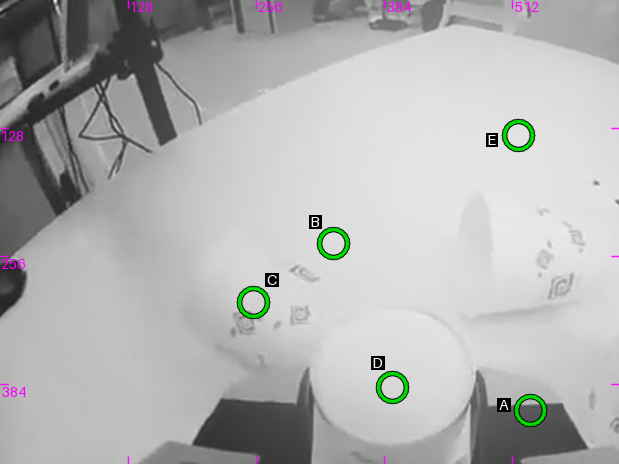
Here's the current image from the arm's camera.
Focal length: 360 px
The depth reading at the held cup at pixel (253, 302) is 6.7 inches.
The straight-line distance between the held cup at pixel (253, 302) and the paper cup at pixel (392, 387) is 3.6 inches.
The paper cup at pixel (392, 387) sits 3.7 inches from the camera.
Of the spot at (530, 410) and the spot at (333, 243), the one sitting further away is the spot at (333, 243).
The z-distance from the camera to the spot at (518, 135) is 13.4 inches.
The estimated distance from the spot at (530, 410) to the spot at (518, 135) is 14.1 inches.
